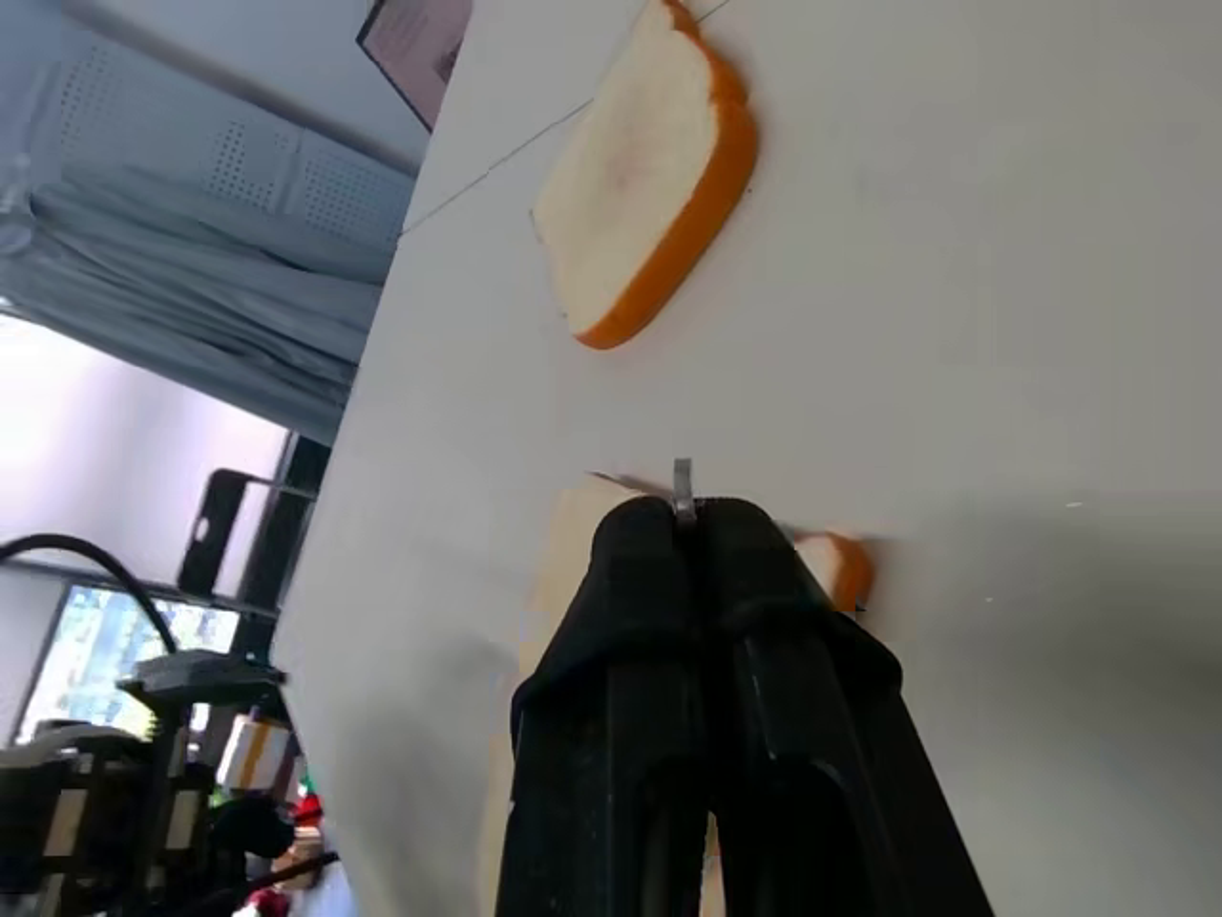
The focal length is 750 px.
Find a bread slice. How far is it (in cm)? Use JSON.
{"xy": [652, 172], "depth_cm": 26.3}
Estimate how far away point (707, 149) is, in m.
0.23
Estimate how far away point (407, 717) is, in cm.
35.8
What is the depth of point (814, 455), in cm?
18.3
